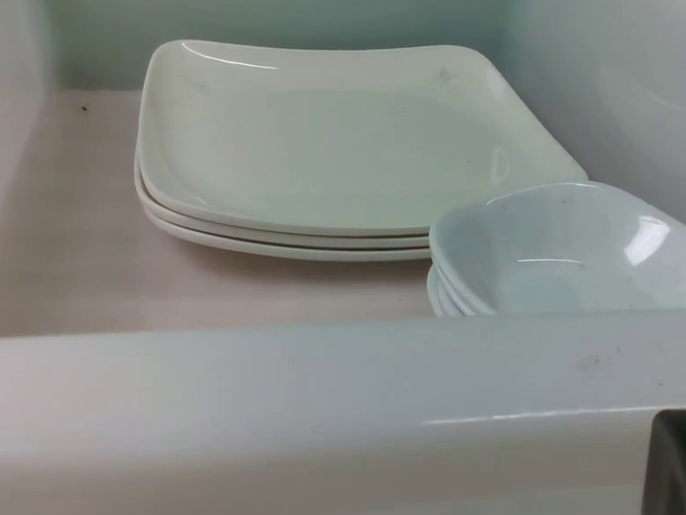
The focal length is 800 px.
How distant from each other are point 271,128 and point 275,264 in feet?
0.407

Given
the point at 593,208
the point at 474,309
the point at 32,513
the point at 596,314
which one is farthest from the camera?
the point at 593,208

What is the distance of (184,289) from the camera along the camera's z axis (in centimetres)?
39.2

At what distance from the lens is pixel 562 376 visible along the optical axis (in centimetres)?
13.9

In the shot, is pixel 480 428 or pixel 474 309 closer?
pixel 480 428

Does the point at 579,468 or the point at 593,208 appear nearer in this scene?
the point at 579,468

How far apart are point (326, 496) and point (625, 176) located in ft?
1.207

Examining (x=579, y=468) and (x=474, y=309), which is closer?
(x=579, y=468)

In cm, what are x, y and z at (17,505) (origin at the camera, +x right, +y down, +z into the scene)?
(-5.0, 3.8, 12.9)

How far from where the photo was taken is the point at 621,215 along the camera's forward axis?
1.225ft

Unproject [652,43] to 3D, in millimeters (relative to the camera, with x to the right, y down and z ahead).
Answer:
(165, -115, 418)

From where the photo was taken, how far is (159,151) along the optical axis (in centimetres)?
44.2

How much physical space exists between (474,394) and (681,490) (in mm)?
43

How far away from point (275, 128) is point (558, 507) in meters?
0.389

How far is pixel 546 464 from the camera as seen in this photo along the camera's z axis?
0.138 metres

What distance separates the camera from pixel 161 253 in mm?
417

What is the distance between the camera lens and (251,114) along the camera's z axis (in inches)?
20.34

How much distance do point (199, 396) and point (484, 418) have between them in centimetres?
4.7

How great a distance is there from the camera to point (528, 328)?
5.85 inches

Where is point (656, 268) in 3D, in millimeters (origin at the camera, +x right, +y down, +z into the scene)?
(143, 5, 358)

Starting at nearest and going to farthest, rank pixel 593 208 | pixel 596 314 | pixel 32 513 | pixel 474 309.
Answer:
pixel 32 513
pixel 596 314
pixel 474 309
pixel 593 208

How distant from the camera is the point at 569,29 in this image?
20.20 inches

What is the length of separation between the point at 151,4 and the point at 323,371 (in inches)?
18.37
